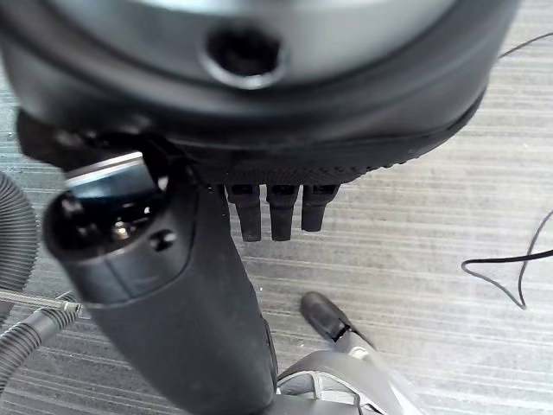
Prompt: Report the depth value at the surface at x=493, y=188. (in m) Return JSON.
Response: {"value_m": 0.563}

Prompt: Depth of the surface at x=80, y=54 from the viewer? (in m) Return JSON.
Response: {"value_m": 0.043}

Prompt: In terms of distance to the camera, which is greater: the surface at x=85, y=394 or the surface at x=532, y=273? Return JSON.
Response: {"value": "surface at x=85, y=394"}

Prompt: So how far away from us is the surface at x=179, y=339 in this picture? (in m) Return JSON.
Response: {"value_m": 0.073}

